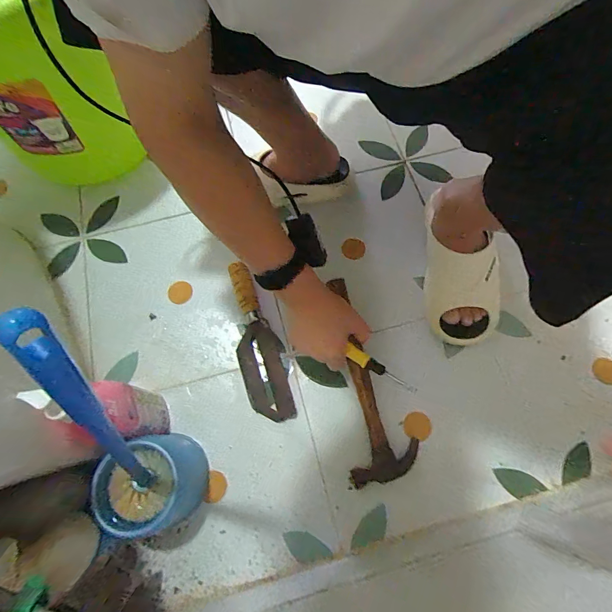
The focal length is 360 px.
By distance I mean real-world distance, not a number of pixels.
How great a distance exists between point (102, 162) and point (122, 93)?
55.7cm

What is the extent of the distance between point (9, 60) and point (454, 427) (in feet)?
3.082

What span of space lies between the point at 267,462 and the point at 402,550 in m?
0.203

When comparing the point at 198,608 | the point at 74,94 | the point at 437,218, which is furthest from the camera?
the point at 74,94

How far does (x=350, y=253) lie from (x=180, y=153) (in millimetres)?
324

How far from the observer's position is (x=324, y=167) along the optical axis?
61.1cm

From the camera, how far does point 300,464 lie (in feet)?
1.665

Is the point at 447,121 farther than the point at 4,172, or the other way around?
the point at 4,172

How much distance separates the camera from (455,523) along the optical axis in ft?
1.529

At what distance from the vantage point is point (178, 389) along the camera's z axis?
0.538m

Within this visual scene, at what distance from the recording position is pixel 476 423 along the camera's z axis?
20.43 inches

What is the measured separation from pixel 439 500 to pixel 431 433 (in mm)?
83

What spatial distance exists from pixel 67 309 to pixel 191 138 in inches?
14.44

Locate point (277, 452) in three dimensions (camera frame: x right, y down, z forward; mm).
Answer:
(-40, 207, 511)

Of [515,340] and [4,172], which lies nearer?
[515,340]

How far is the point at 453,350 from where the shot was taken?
55.2cm

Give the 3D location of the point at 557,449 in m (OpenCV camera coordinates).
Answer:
(0.347, 0.197, 0.499)

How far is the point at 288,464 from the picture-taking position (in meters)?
0.507

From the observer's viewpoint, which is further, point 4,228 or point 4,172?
point 4,172

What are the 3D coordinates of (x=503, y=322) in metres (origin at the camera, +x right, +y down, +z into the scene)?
(0.302, 0.026, 0.555)

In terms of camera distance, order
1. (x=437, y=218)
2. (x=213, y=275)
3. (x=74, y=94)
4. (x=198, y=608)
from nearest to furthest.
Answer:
(x=198, y=608), (x=437, y=218), (x=213, y=275), (x=74, y=94)

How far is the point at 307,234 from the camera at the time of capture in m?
0.458

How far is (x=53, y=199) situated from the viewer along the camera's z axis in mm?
838
